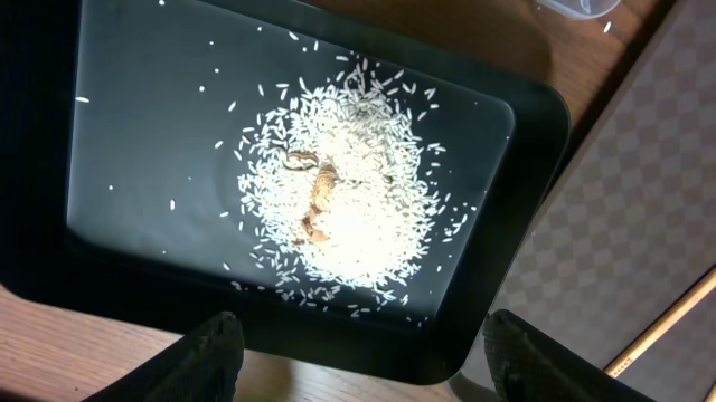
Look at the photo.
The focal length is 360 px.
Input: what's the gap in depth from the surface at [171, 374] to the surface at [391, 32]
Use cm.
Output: ~10 cm.
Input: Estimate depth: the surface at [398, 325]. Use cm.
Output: ~26 cm.
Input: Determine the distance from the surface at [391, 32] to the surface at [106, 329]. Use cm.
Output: ~27 cm.
